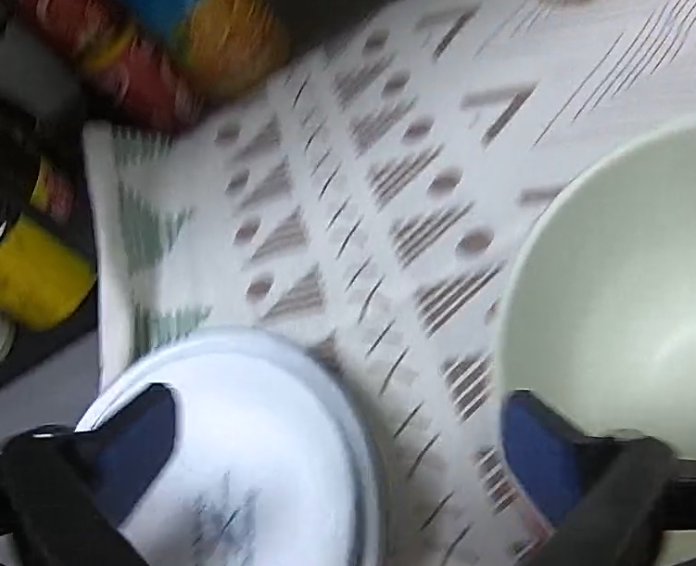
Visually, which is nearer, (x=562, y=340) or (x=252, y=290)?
(x=562, y=340)

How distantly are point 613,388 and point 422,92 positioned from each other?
24.1 cm

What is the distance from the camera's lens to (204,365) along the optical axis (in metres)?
0.35

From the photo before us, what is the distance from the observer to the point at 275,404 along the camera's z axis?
32.9cm

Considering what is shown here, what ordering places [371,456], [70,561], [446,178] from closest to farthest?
[70,561], [371,456], [446,178]

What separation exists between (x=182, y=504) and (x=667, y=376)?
239 mm

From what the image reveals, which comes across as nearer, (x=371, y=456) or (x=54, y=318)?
(x=371, y=456)

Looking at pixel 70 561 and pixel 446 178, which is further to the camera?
pixel 446 178

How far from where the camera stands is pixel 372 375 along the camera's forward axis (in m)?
0.33

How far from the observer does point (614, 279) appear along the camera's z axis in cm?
22.3

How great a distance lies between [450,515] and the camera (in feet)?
0.93

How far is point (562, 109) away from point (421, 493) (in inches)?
8.38

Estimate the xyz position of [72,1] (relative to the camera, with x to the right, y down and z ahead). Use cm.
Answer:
(-19.4, -19.5, 42.8)

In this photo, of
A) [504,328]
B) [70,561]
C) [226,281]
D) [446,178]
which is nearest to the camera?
[70,561]

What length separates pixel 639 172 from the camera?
0.675 feet

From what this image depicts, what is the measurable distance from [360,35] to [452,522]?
1.086 ft

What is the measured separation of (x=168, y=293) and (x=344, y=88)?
178mm

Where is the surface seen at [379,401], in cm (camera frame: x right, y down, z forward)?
(1.5, 5.6, 32.6)

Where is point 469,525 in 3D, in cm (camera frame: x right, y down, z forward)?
(5.1, 10.3, 27.8)

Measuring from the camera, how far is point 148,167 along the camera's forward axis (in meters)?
0.48

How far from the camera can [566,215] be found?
0.21m

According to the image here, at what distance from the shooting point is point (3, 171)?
382 millimetres

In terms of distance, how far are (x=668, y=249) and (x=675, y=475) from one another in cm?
16.0
